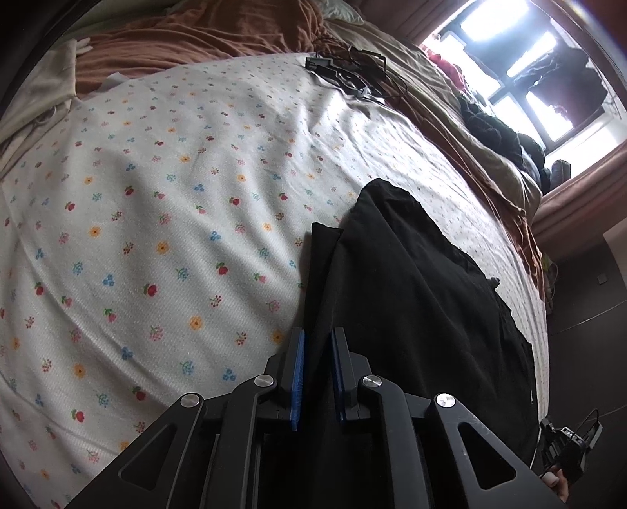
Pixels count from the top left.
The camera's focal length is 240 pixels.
Question: What is the depth value of the spot at (469, 103)?
Answer: 87.1 cm

Question: What is the depth value of the spot at (376, 368)?
Answer: 13.1 cm

Question: What is the depth value of the spot at (486, 261)?
Answer: 38.8 cm

Question: What is the depth value of the spot at (463, 185)?
Answer: 49.6 cm

Question: What is the depth value of the spot at (254, 272)?
Answer: 14.0 cm

Question: What is the depth value of the spot at (407, 186)?
Answer: 32.2 cm

Question: Range to the spot at (198, 134)?
Answer: 15.9 cm

Question: Straight-line distance, the spot at (198, 134) to the spot at (254, 272)?
Answer: 13.1 cm

